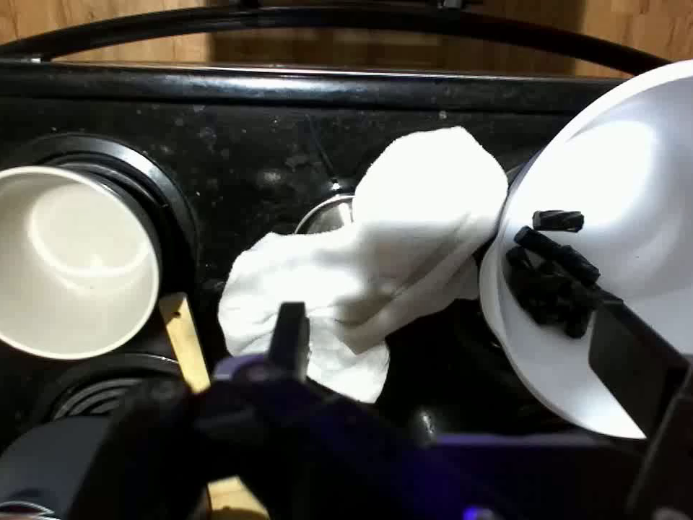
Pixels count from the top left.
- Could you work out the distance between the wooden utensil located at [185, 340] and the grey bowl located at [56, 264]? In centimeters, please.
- 13.5cm
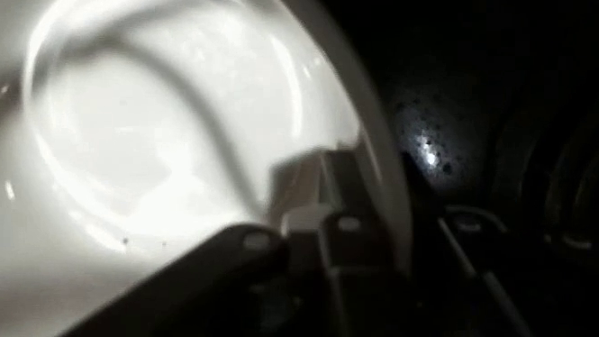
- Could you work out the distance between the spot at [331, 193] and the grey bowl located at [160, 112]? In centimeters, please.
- 7.9cm
